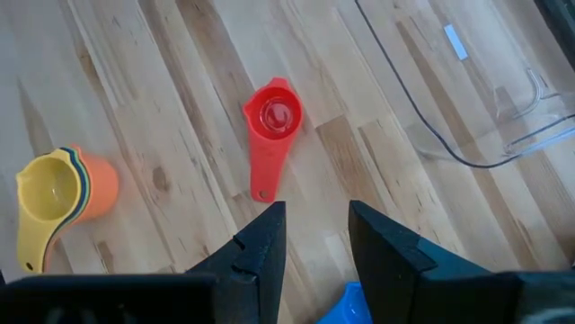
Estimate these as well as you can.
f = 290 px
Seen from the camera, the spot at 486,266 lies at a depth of 31 cm.
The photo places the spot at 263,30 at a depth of 35 cm.
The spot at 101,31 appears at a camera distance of 37 cm.
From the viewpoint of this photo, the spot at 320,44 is 34 cm away.
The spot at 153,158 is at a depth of 36 cm.
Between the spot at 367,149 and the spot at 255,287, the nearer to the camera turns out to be the spot at 255,287.
